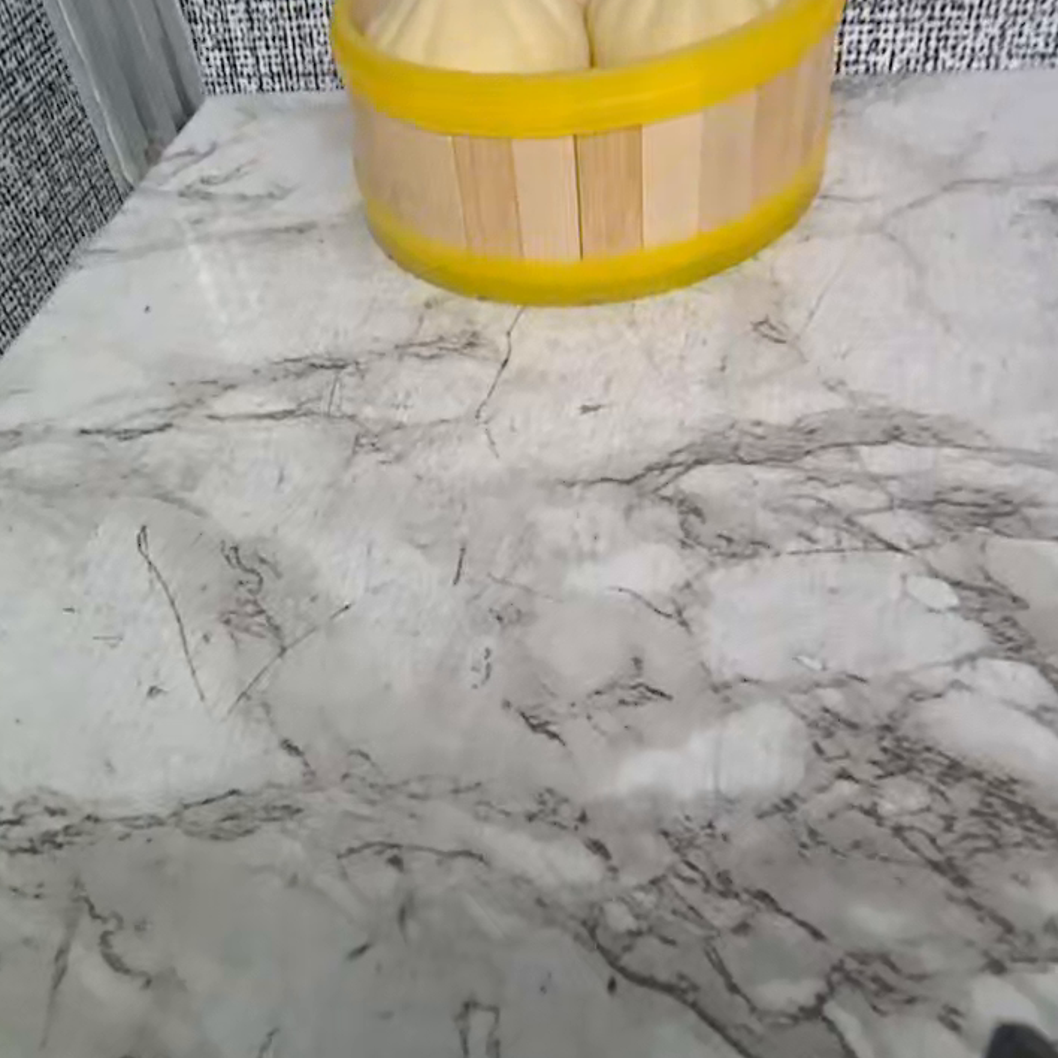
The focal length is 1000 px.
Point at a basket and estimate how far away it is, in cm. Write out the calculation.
Location: (550, 186)
Edges: (353, 112), (832, 61)
Apparent size = √((832 - 353)² + (112 - 61)²) = 482 px
Physical size ≈ 13.6 cm
Depth = focal length × physical size / apparent size = 1000 × 13.6 / 482 = 28.2 cm
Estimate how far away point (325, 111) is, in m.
0.39
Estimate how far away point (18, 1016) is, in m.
0.18
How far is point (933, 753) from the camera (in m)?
0.19
